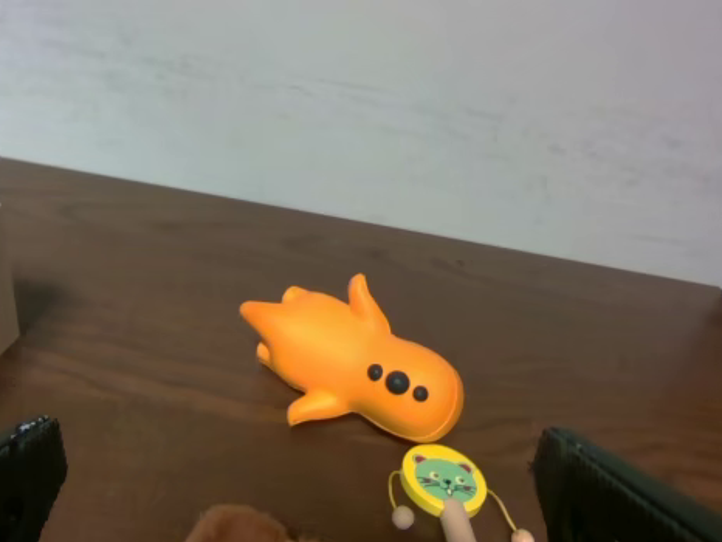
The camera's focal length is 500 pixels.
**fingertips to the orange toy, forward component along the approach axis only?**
About 18.0 centimeters.

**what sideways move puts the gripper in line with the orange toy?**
Right: 4.0 centimeters.

